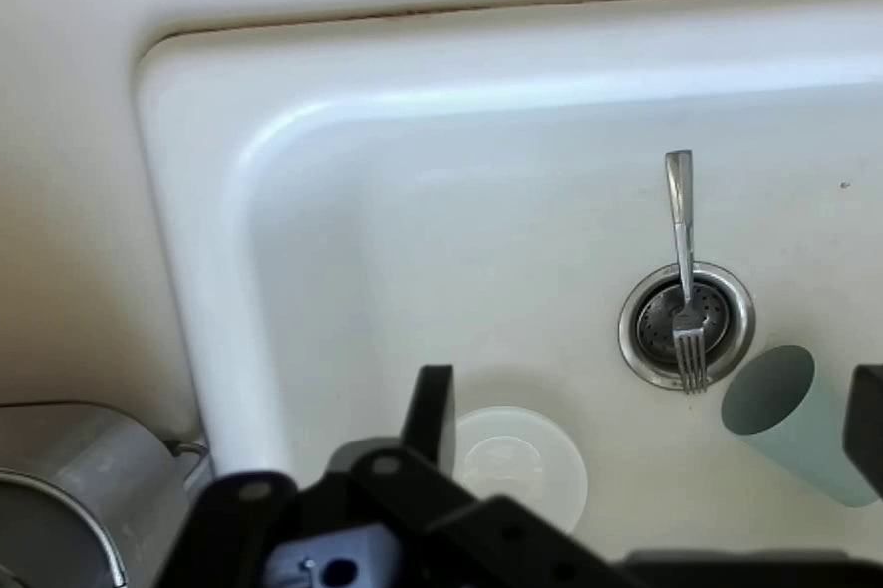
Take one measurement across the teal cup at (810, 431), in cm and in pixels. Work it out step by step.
Real size ~ 7.4 cm
Endpoints: (786, 468), (838, 390)
Apparent size = sqrt((838 - 786)**2 + (468 - 390)**2) = 94 px
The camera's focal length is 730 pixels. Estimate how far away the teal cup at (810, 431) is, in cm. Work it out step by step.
Depth = focal length * real size / apparent size = 730 * 7.4 / 94 = 57.5 cm
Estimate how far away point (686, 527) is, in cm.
63.8
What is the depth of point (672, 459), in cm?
62.3
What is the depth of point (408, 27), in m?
0.353
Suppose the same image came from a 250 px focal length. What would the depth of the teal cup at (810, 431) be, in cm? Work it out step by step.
Depth = focal length * real size / apparent size = 250 * 7.4 / 94 = 19.7 cm
